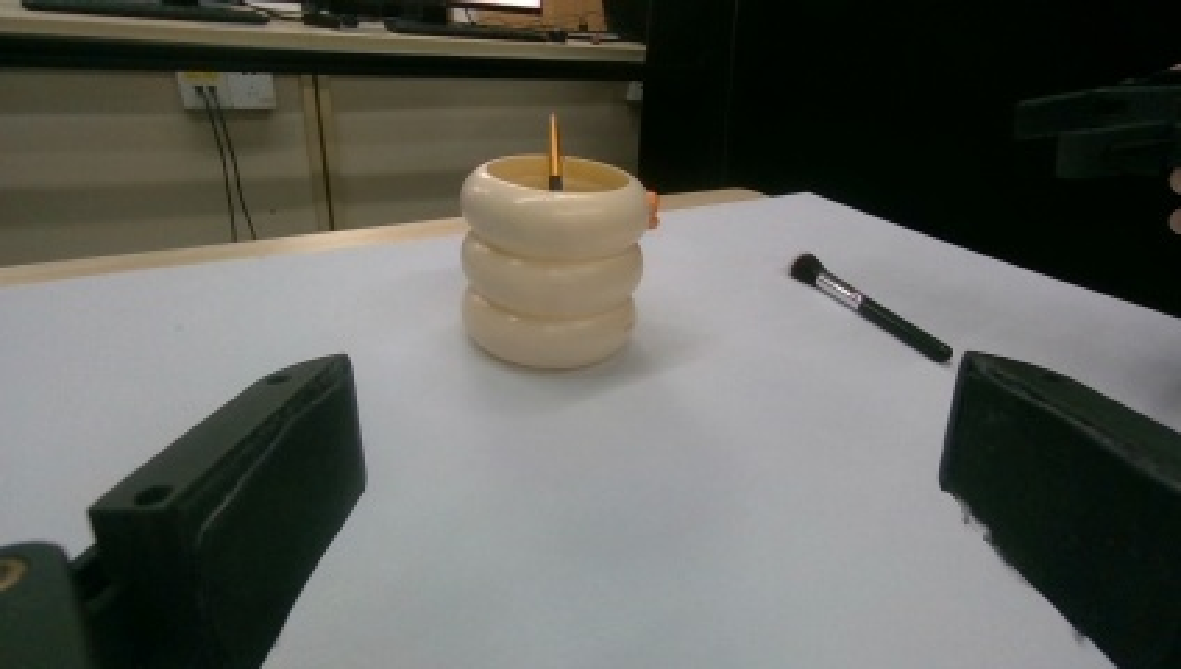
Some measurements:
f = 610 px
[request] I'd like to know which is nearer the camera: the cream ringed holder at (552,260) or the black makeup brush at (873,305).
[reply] The cream ringed holder
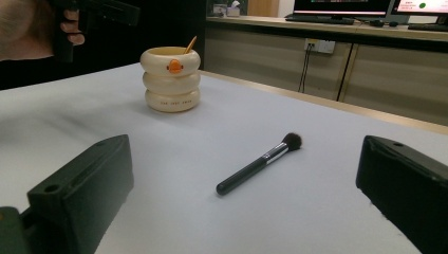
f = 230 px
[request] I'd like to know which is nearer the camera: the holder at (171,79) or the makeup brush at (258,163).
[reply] The makeup brush
